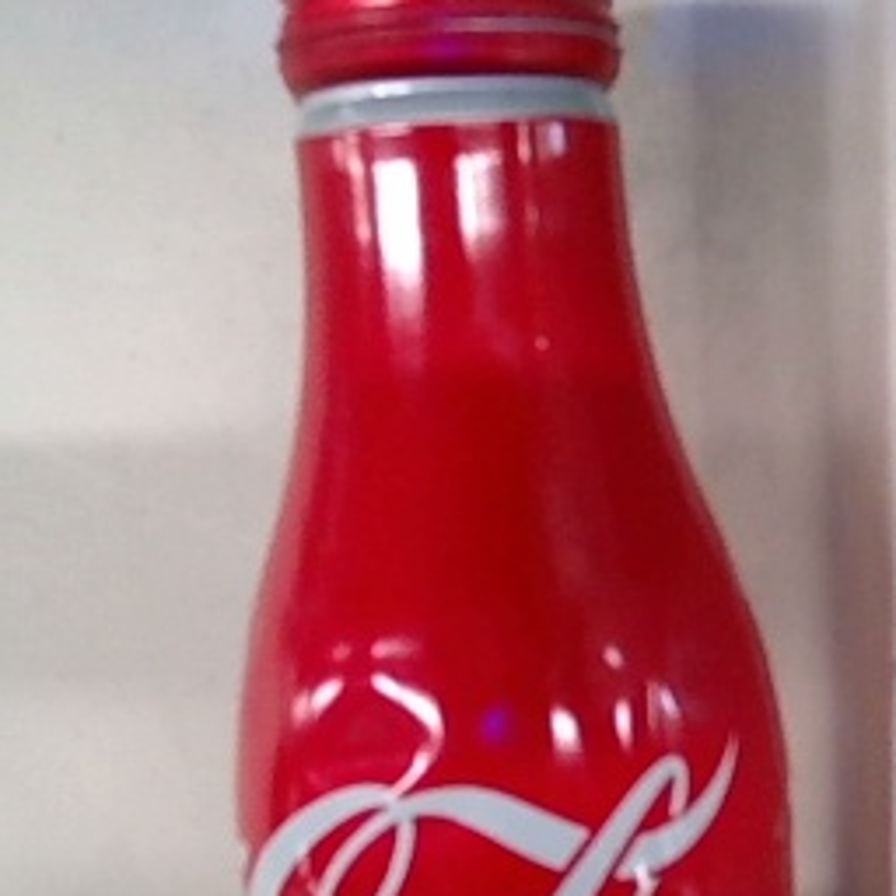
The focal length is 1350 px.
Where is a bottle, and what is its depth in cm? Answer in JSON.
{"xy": [516, 820], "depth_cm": 9.9}
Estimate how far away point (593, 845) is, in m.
0.101
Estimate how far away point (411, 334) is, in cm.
10.0
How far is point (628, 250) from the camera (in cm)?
10.8
